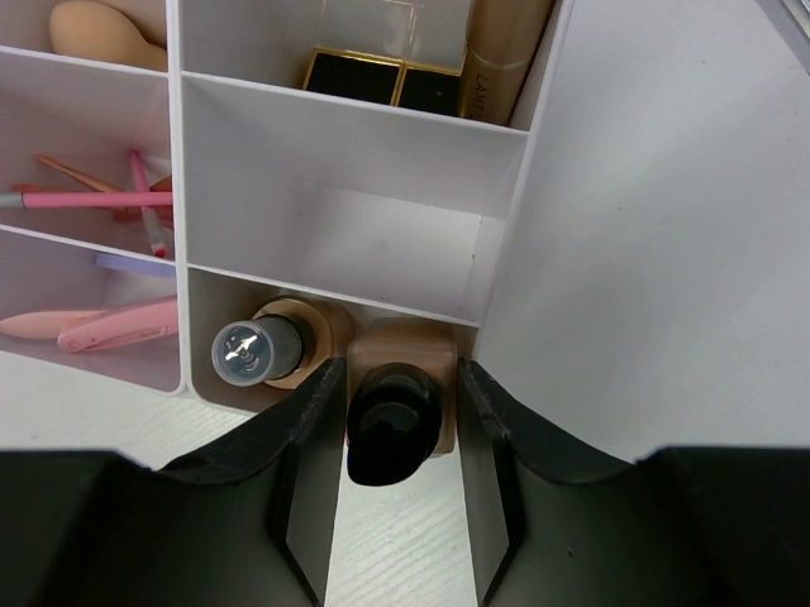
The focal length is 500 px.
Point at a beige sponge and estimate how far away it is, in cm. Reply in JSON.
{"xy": [100, 27], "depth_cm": 18.8}
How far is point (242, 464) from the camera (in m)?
0.073
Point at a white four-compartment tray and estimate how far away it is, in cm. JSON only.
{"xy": [355, 139], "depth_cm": 15.4}
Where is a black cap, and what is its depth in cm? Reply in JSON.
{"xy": [396, 424], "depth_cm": 11.5}
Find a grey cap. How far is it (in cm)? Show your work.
Position in the image: (260, 350)
Endpoints: (251, 320), (262, 382)
Size in the image = sqrt((262 - 251)^2 + (382 - 320)^2) = 63 px
Real size: about 1.8 cm
Distance = focal length * real size / size in the image = 500 * 1.8 / 63 = 14.3 cm
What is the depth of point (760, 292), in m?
0.221
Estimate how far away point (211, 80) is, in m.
0.130
